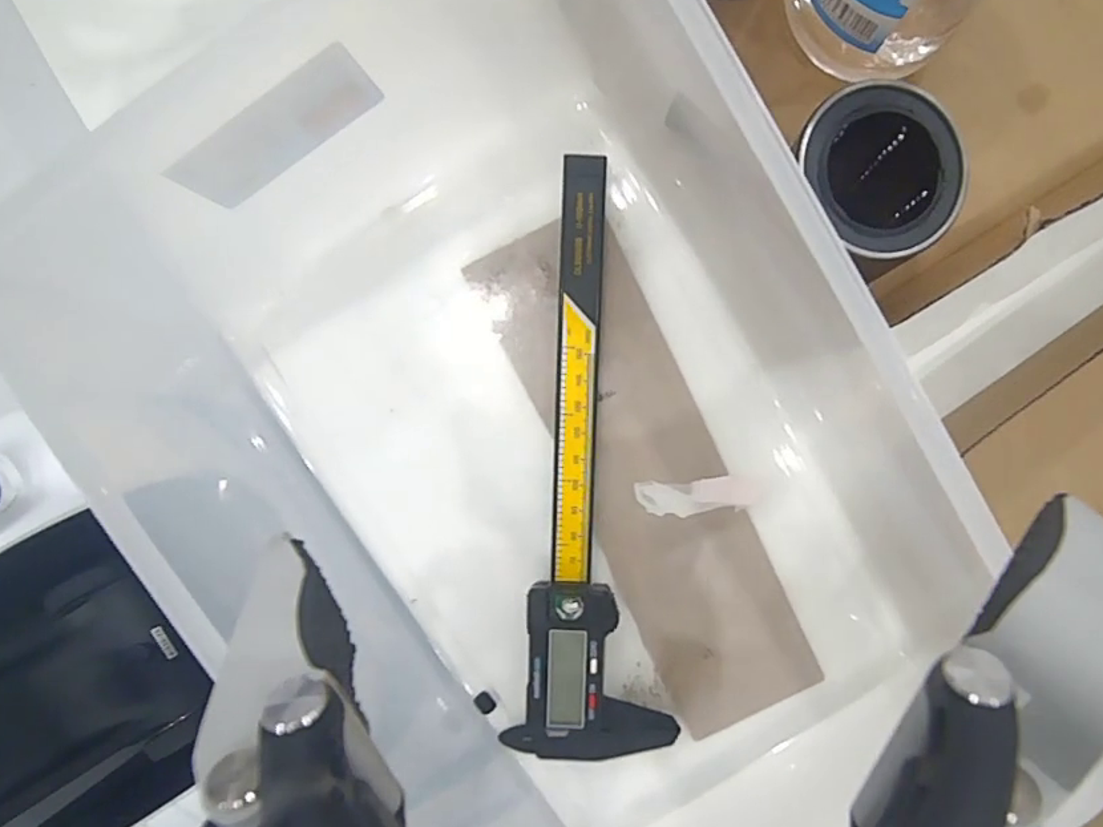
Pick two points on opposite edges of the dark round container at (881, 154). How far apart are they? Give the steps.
Physical size ≈ 5.1 cm
Opposite edges: (845, 89), (930, 244)
Size in pixels = √((930 − 845)² + (244 − 89)²) = 177 px
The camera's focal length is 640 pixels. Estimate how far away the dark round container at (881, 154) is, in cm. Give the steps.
Depth = focal length × physical size ÷ size in pixels = 640 × 5.1 ÷ 177 = 18.4 cm
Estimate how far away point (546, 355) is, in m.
0.249
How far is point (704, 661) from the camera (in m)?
0.267
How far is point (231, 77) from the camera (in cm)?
14.9
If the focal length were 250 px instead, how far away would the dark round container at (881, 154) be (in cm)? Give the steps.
Depth = focal length × physical size ÷ size in pixels = 250 × 5.1 ÷ 177 = 7.2 cm
